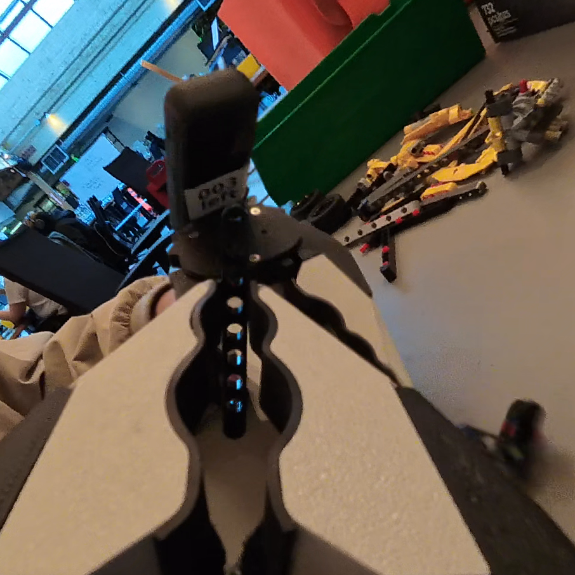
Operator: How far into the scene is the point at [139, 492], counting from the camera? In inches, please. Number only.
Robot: 2.8
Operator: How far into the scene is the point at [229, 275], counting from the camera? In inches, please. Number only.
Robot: 10.8
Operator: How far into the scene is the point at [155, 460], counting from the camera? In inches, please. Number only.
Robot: 3.0
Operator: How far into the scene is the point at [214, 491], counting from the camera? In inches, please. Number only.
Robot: 12.9
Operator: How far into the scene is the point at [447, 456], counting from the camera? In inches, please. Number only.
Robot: 3.2
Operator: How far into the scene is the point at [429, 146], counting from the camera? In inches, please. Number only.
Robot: 20.2
